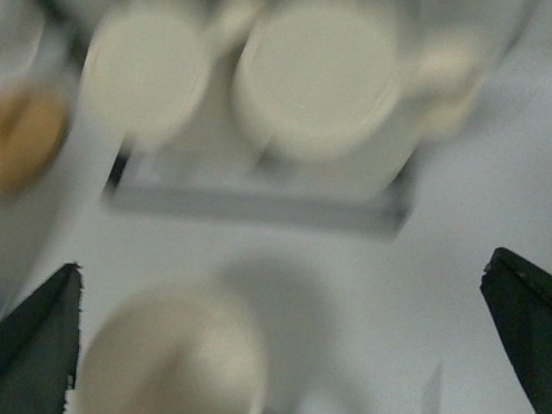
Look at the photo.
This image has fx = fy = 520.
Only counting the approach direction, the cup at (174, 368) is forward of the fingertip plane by 10.3 cm.
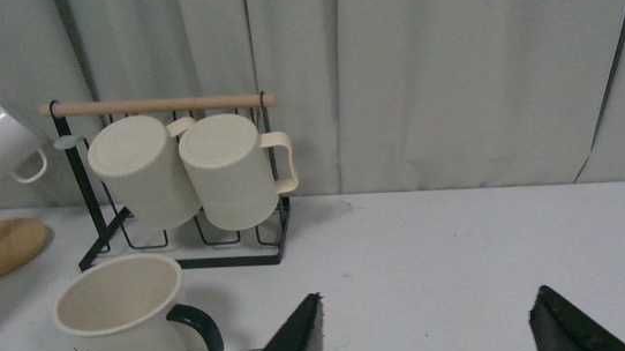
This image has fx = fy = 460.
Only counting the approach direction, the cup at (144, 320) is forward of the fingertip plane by 16.2 cm.
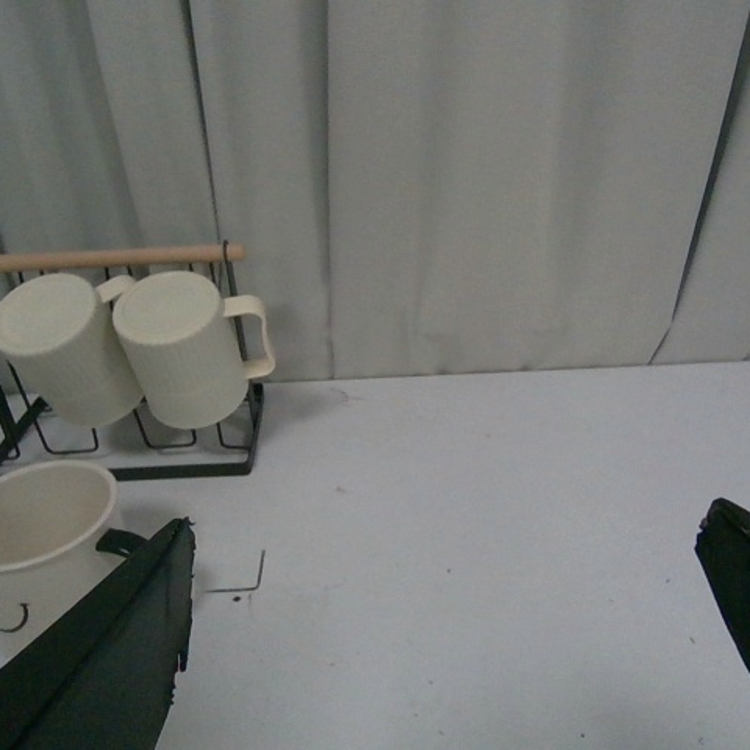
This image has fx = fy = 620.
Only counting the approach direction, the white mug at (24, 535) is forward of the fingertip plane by 21.3 cm.
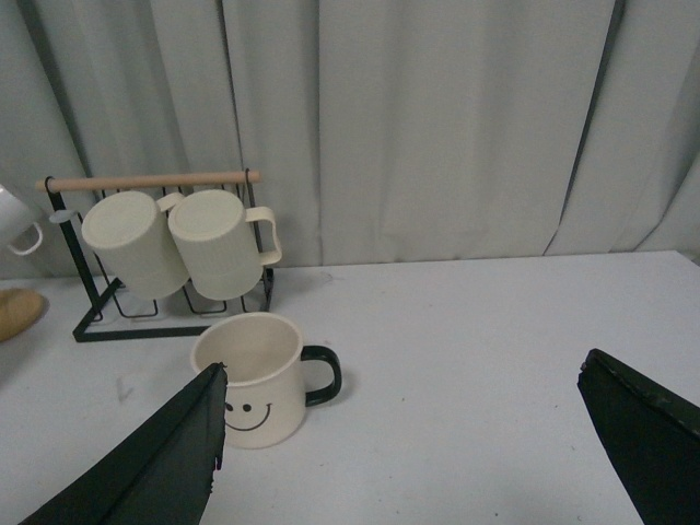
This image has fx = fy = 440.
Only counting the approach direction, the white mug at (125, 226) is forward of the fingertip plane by 30.6 cm.
